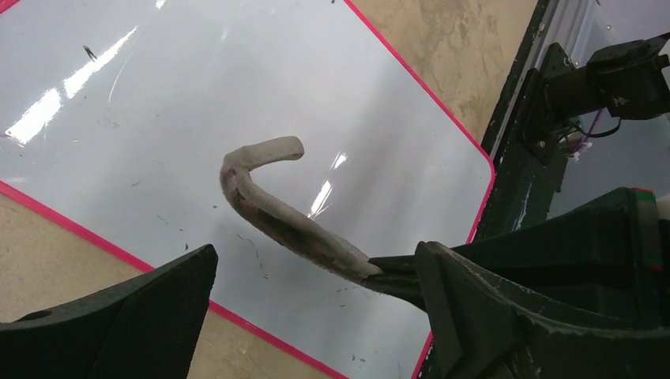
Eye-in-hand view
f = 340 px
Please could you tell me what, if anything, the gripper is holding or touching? A greyish, hook-shaped object
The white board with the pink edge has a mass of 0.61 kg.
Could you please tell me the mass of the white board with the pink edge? The white board with the pink edge has a mass of 0.61 kg.
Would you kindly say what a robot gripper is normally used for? A robot gripper is normally used for grasping and moving objects.
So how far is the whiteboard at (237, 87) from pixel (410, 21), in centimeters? around 22.0 cm
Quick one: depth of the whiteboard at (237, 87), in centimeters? around 26.8 cm
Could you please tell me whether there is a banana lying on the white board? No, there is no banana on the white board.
